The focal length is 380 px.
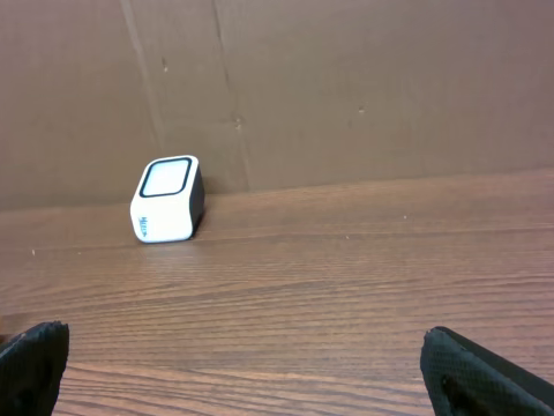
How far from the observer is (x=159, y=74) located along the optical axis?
591mm

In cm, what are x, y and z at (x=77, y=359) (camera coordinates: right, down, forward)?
(-19.2, 14.7, 34.4)

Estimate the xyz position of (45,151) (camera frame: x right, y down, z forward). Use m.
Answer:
(-0.456, -0.110, 0.696)

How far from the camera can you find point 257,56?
560 millimetres

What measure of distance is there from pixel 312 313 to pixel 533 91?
1.443ft

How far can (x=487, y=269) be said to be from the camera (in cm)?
38.9

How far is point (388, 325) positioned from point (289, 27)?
420 mm

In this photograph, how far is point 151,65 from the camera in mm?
586

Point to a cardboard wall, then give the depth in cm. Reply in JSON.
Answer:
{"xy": [341, 80], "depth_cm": 56.0}

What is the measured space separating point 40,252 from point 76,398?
0.34 meters

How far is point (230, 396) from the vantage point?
0.29 m

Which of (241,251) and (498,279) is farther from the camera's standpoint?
(241,251)

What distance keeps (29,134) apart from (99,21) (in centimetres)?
27.9

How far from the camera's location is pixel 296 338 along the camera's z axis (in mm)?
339

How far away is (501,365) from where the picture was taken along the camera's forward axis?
7.4 cm

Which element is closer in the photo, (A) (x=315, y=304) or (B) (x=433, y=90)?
(A) (x=315, y=304)

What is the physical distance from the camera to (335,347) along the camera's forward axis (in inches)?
12.77

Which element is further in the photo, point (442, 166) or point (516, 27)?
point (442, 166)
